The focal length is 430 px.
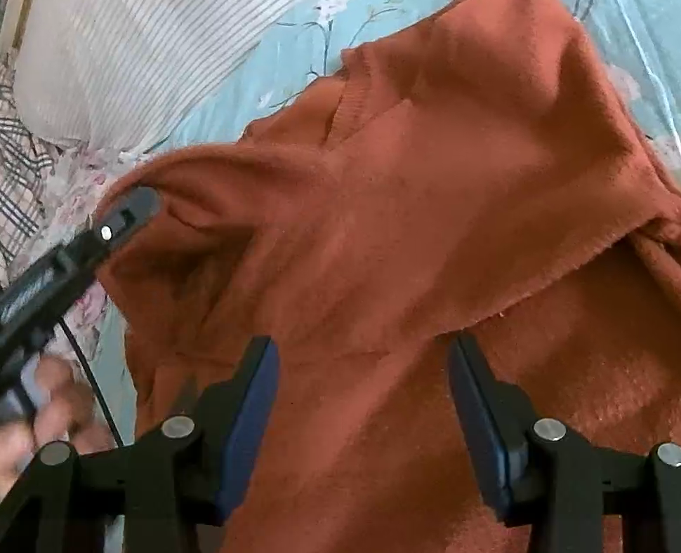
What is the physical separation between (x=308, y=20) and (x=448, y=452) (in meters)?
0.425

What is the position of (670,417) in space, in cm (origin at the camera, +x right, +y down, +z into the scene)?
(10.3, 4.8, 10.2)

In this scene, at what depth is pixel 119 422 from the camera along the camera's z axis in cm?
46.7

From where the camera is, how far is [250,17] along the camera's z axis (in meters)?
0.443

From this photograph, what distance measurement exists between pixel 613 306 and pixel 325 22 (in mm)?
383

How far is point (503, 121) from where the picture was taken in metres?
0.201

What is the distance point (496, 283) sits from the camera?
0.572 feet

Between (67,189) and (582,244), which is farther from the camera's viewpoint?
(67,189)

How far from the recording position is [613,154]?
0.142m

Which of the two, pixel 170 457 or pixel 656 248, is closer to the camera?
pixel 170 457

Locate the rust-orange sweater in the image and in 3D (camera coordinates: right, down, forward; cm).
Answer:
[437, 207], at (5.0, -3.6, 21.8)

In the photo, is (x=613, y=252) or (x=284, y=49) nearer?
(x=613, y=252)

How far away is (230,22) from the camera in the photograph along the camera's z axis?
0.453 meters

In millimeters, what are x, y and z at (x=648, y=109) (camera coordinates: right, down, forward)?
(134, -70, 142)

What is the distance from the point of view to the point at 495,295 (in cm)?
17.2

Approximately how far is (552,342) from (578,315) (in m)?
0.015

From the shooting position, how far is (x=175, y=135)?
616 mm

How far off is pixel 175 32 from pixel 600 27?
502 millimetres
